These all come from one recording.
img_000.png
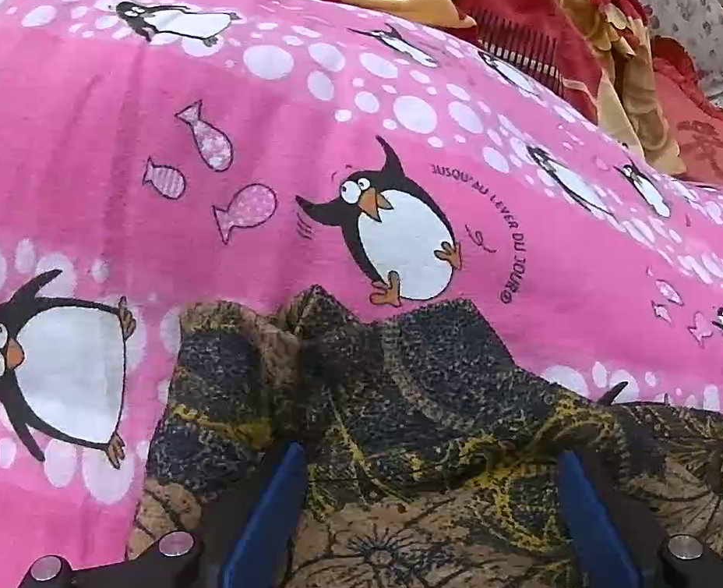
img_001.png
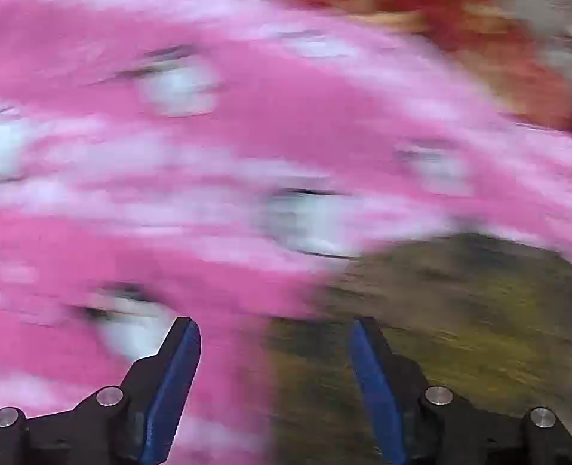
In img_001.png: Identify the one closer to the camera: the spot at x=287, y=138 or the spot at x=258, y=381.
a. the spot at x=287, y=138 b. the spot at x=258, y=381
b
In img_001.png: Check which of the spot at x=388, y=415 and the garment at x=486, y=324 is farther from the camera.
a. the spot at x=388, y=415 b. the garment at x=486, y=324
b
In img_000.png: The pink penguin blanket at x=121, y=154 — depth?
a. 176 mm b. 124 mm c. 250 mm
b
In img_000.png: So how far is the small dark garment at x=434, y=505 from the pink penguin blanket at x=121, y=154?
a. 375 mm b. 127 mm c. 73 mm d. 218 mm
b
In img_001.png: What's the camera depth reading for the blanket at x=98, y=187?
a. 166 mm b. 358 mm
a
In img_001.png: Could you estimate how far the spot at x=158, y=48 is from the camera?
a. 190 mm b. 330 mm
a
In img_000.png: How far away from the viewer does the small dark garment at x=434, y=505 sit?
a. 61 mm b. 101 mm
b
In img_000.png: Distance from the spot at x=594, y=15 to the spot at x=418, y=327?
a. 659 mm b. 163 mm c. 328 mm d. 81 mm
a
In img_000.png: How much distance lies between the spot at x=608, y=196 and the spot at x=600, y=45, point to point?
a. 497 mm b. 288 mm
a
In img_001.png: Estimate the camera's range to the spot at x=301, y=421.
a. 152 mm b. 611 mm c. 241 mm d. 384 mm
a
